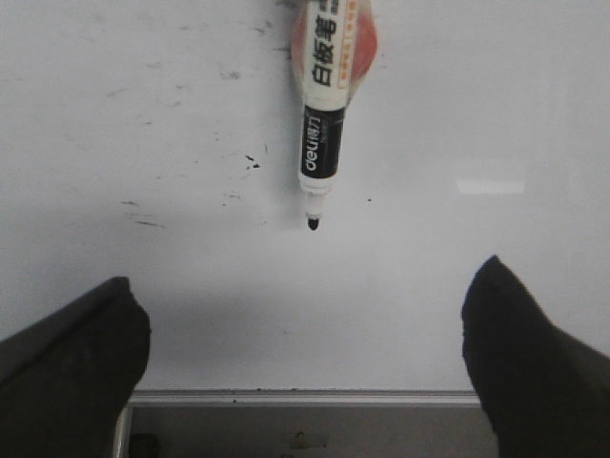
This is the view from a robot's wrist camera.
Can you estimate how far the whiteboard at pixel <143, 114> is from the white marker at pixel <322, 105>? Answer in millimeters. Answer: roughly 78 millimeters
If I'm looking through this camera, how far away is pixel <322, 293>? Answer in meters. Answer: 0.260 meters from the camera.
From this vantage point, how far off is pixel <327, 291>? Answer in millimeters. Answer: The camera is 259 millimeters from pixel <327, 291>.
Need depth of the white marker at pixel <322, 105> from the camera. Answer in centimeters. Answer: That's 16.5 centimeters.
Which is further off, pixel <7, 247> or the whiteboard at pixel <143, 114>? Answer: I'd go with pixel <7, 247>.
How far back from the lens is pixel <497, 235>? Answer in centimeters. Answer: Around 22.9 centimeters.
